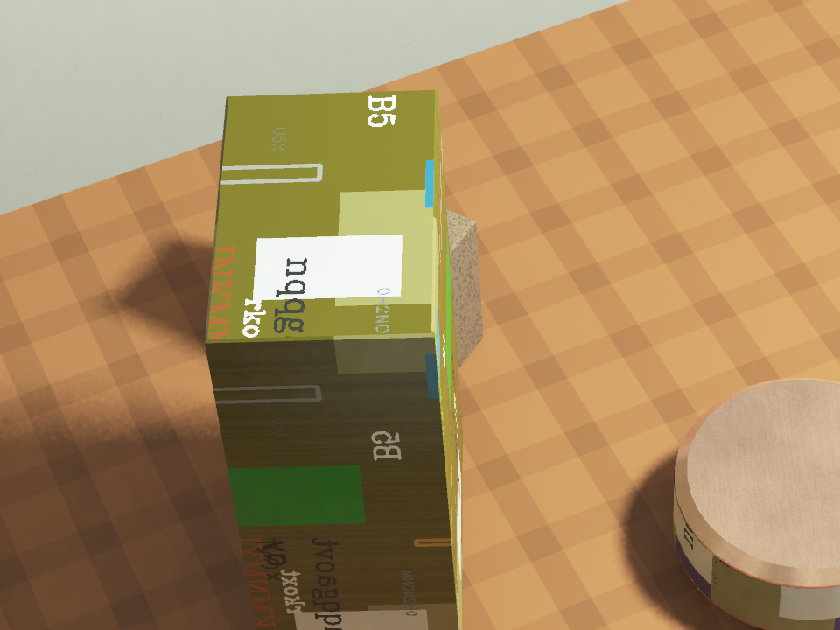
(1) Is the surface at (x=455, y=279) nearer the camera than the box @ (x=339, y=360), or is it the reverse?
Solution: the box @ (x=339, y=360)
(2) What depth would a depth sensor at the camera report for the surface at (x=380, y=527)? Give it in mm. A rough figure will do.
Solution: about 806 millimetres
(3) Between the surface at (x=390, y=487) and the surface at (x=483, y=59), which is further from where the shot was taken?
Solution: the surface at (x=483, y=59)
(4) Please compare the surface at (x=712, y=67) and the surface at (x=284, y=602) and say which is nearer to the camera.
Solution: the surface at (x=284, y=602)
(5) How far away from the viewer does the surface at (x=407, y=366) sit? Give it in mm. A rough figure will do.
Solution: about 750 millimetres
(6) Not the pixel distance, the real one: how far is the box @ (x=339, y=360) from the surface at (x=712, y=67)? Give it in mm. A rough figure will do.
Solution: about 339 millimetres
